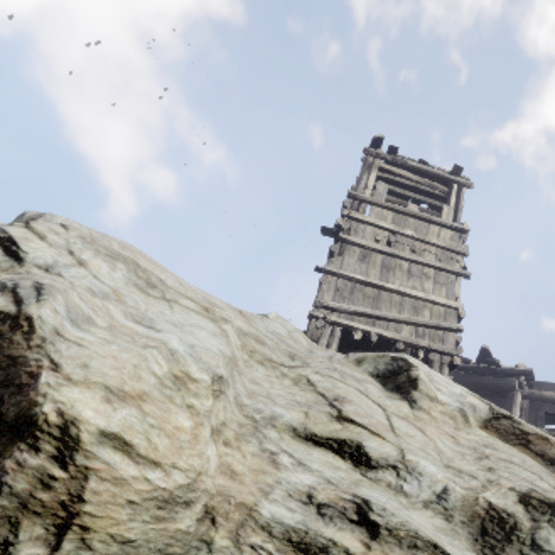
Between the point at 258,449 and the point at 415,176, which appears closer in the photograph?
the point at 258,449

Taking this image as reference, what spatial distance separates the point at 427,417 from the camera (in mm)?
4354

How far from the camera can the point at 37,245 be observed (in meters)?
3.37

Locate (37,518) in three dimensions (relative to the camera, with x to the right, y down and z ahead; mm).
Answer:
(-892, 917, 2065)

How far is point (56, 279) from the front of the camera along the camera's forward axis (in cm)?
298

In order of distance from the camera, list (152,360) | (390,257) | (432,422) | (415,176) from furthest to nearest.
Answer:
1. (415,176)
2. (390,257)
3. (432,422)
4. (152,360)

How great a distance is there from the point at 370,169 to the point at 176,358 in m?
13.5

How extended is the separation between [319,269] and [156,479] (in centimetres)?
1447

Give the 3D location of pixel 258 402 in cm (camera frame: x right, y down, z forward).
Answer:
(-11, 84, 356)

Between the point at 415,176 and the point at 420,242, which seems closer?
the point at 420,242

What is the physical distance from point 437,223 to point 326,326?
4.43 meters

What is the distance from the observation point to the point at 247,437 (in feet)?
10.5

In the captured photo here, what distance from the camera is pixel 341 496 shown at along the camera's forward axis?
9.43 feet

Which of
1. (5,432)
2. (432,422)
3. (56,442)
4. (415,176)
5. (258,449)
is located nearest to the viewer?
(56,442)

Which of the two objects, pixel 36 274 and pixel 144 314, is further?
pixel 144 314

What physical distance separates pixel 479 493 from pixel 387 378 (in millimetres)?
1624

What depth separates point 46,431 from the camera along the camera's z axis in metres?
2.09

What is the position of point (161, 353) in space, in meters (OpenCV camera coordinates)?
(-0.56, 0.39, 2.77)

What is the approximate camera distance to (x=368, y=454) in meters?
3.47

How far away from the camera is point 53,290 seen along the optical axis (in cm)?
266

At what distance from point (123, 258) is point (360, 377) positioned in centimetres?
217

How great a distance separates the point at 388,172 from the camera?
16.6 m

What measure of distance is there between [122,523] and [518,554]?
8.09 ft
